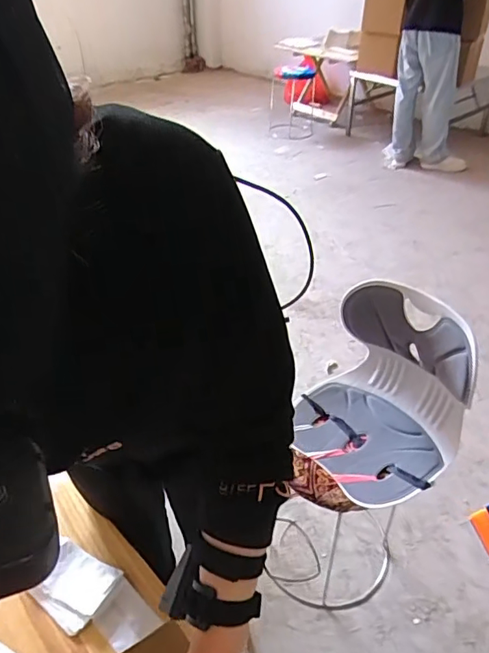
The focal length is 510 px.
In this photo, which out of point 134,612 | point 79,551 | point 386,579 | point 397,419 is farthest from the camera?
point 386,579

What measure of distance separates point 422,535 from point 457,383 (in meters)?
0.621

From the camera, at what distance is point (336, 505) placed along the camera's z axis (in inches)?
40.34

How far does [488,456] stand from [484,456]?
1.2 cm

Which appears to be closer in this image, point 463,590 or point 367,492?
point 367,492

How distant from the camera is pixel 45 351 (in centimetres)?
42.2

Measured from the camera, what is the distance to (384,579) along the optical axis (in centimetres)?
129.8

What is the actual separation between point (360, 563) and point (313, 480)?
0.451m

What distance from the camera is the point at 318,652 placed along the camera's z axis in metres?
1.160

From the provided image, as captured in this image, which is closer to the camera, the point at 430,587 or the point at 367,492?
the point at 367,492

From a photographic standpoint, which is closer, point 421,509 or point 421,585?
point 421,585

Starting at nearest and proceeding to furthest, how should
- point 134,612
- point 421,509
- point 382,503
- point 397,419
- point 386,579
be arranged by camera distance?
point 134,612 → point 382,503 → point 397,419 → point 386,579 → point 421,509

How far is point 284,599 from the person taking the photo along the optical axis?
1.243 m

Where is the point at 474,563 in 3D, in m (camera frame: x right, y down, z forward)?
(0.611, 0.630, 1.325)

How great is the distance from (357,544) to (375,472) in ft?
1.431

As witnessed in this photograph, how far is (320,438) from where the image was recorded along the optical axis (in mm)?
1147

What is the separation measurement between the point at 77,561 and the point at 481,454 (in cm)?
132.7

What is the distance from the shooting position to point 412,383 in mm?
1177

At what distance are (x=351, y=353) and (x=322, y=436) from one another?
0.963 meters

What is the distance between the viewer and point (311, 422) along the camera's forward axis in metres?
1.184

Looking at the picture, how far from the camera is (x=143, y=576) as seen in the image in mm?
822

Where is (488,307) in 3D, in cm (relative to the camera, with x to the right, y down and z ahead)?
(107.0, -8.2, 225.5)

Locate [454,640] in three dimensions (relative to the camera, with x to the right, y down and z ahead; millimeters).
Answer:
(501, 749, 1181)
